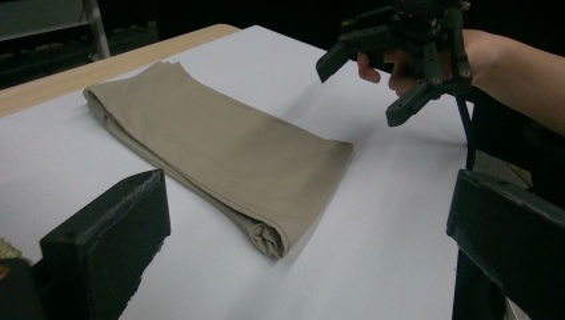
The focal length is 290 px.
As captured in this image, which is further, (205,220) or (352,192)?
(352,192)

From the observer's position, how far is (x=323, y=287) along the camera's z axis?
0.812 ft

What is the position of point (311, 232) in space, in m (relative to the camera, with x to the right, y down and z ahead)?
(0.028, 0.071, 0.286)

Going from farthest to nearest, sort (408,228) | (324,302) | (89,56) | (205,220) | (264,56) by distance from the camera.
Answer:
1. (89,56)
2. (264,56)
3. (408,228)
4. (205,220)
5. (324,302)

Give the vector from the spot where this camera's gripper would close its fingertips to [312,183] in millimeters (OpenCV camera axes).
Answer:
(24, 19, 213)

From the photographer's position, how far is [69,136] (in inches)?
12.96

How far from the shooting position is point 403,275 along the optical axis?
0.878 feet

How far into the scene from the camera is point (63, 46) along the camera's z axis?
1826mm

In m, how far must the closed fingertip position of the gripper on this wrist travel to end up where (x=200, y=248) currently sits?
0.18

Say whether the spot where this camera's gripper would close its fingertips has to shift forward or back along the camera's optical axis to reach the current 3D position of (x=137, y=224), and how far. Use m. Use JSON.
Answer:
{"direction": "back", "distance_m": 0.043}

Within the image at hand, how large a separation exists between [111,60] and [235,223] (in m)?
0.41

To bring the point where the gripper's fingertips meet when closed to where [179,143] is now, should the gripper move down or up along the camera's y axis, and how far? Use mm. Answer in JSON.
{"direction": "up", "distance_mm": 27}

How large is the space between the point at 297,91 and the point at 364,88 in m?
0.13

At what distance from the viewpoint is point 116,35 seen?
6.798 feet

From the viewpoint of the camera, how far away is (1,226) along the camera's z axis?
24.1 cm

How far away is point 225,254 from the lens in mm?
255

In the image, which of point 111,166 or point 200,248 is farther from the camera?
point 111,166

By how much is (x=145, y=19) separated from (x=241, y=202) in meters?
2.50

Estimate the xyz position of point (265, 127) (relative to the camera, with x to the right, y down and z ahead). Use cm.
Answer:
(-2.3, -4.4, 39.0)

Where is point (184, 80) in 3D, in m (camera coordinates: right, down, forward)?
(-0.146, -0.119, 0.430)

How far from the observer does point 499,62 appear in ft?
1.01

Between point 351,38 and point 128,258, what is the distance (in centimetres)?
30.3

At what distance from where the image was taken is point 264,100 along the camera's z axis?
1.469 ft

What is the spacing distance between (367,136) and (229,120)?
0.20 m

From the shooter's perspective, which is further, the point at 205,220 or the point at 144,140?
the point at 144,140

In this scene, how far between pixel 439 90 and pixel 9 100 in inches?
20.33

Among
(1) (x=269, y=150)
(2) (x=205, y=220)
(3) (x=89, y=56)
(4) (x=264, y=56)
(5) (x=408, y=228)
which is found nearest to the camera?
(2) (x=205, y=220)
